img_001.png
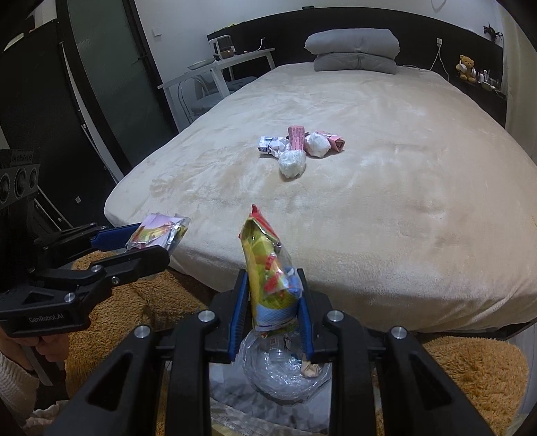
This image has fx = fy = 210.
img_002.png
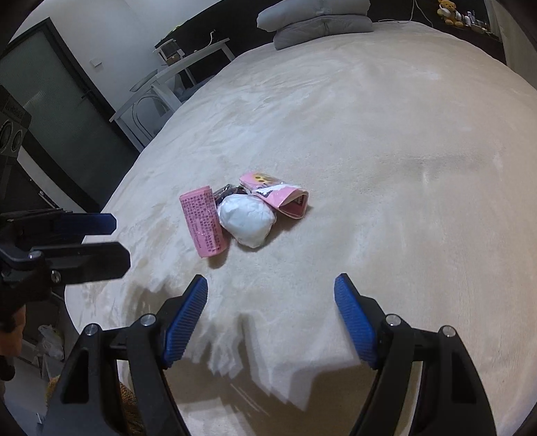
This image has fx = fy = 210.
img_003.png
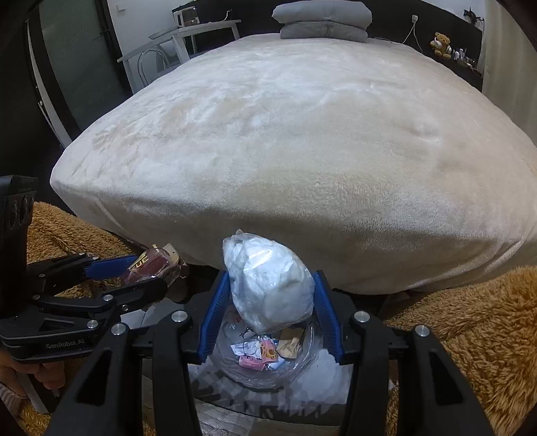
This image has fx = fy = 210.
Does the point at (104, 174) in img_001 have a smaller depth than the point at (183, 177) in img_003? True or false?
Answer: false
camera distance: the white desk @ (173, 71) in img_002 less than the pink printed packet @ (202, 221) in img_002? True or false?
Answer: false
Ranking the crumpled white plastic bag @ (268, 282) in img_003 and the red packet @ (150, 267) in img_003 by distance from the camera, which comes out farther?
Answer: red packet
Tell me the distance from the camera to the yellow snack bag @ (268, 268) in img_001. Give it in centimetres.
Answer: 9.7
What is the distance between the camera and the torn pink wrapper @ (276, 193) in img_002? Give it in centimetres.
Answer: 17.7
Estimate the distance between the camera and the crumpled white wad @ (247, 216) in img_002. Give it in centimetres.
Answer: 17.6
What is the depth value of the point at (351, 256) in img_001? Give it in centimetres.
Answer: 27.7
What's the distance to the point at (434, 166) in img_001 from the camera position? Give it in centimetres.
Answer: 32.3
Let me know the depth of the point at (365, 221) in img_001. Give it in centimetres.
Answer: 29.5
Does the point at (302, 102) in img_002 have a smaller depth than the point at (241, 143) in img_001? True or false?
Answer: true
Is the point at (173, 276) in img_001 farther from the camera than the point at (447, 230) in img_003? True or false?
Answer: true
